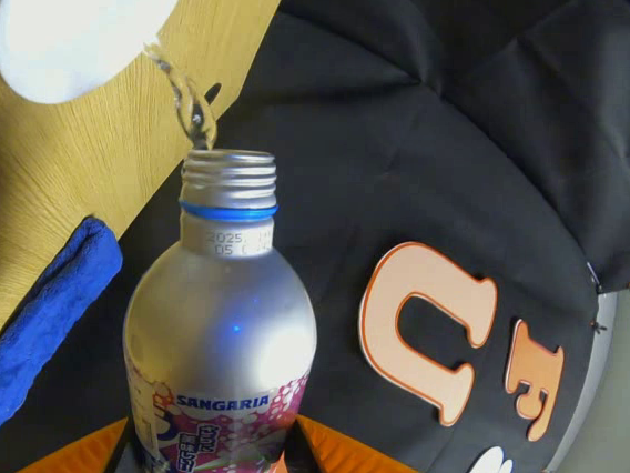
Question: For this image, is the camera closer to point (100, 375) or not, when compared with point (252, 343)?
A. No
B. Yes
Answer: A.

Question: What's the front-to-back distance from point (245, 382) to point (453, 352), relative to the camera?
A. 39 inches
B. 18 inches
Answer: B.

Question: So how far away from us is point (415, 214) in this picture?
A. 44 inches
B. 23 inches
C. 12 inches
Answer: B.

